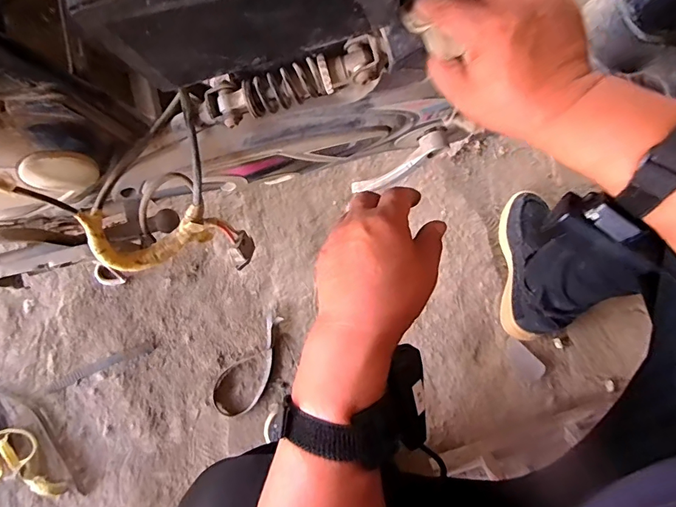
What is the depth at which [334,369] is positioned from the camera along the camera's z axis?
27.7 cm

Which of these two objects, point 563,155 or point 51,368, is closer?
point 563,155

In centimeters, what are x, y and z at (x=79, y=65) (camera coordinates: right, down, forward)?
(-20.0, -14.5, 32.3)

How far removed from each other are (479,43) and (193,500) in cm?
39.3

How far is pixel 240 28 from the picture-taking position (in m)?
0.305

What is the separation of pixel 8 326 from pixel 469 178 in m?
0.897

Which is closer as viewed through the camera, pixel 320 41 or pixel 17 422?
pixel 320 41

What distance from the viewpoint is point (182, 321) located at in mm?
765

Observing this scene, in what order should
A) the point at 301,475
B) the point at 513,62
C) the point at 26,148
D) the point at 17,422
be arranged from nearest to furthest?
the point at 301,475 → the point at 513,62 → the point at 26,148 → the point at 17,422

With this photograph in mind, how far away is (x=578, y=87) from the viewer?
29.1cm

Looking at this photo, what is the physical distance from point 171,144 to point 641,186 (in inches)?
15.08

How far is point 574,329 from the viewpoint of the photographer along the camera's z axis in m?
0.800

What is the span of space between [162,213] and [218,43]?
243mm

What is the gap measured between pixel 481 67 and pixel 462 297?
54.8 cm

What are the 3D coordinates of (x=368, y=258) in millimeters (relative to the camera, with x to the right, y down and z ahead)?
(21, 4, 302)

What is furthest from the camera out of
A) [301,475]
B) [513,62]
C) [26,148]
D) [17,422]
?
[17,422]

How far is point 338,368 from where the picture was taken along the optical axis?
27.6 centimetres

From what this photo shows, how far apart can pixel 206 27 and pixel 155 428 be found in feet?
2.186

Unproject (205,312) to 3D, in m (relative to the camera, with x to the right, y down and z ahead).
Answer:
(-0.243, 0.107, 0.774)

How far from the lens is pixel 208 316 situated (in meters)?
0.773

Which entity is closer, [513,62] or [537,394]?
[513,62]

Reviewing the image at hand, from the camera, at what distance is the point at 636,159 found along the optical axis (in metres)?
0.280

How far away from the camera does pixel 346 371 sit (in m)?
0.272
